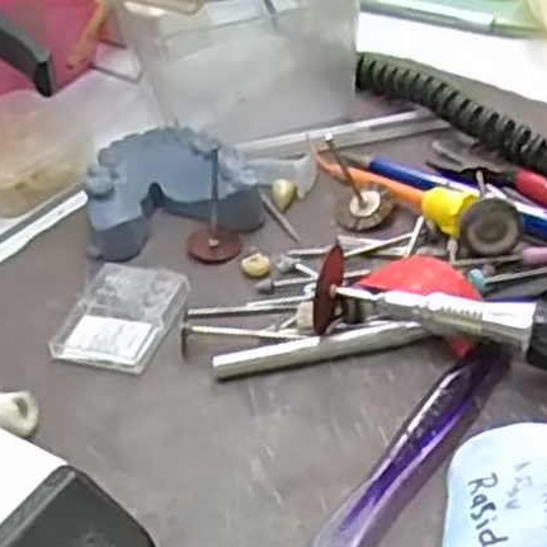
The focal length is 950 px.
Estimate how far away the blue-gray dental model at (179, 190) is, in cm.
38.2
